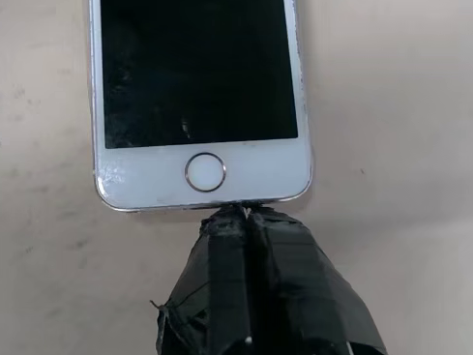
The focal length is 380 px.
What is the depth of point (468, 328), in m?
0.112
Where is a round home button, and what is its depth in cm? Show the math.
Position in the image: (206, 173)
Opposite edges: (185, 172), (225, 172)
Size in the image = 225 − 185 = 40 px
True size ≈ 1.0 cm
Distance from the camera = focal length × true size ÷ size in the image = 380 × 1.0 ÷ 40 = 9.5 cm
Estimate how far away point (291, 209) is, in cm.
10.9
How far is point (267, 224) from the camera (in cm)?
8.3
